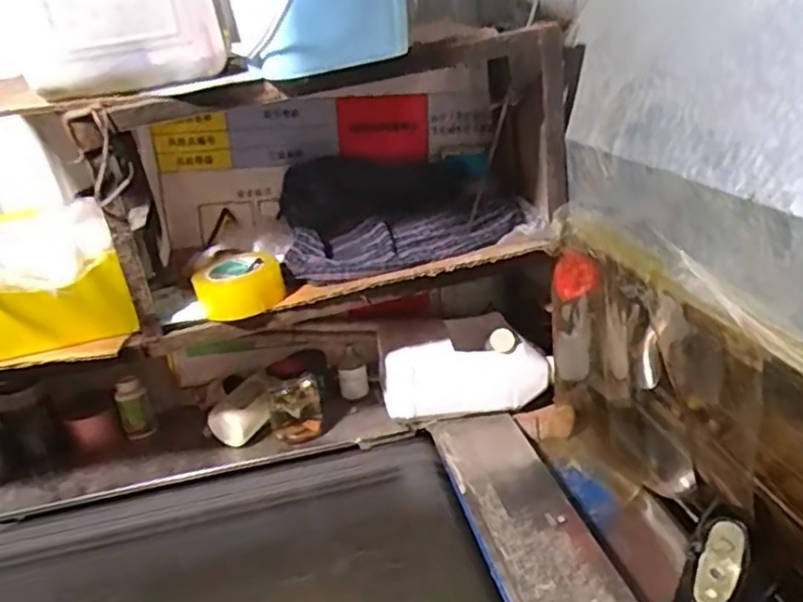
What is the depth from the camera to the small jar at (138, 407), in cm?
113.6
